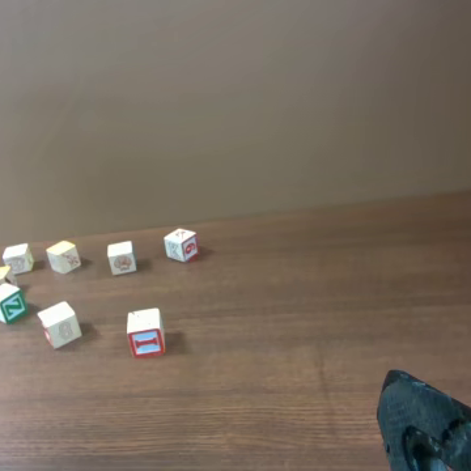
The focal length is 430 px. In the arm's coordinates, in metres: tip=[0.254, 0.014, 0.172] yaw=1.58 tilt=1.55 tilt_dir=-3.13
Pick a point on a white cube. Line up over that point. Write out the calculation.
White cube: pixel (58, 318)
Where the gripper would land: below the image
Gap right in the image ≈ -0.142 m
Gap up in the image ≈ 0.264 m
Image right, in the arm's axes = (cos(yaw), sin(yaw)) = (cos(1.58), sin(1.58)) = (-0.009, 1.000)
Image up, in the arm's axes = (-sin(yaw), cos(yaw)) = (-1.000, -0.009)
Move = gap right × image right + gap up × image up = -0.142 × (-0.009, 1.000) + 0.264 × (-1.000, -0.009) = (-0.263, -0.144) m
New position = tip + move = (0.254, 0.014) + (-0.263, -0.144) = (-0.009, -0.130) m
Length of the move = √((-0.263)² + (-0.144)²) = 0.300 m
Lined up before moving (within 0.02 m)? 0.300 ≥ 0.02, so no
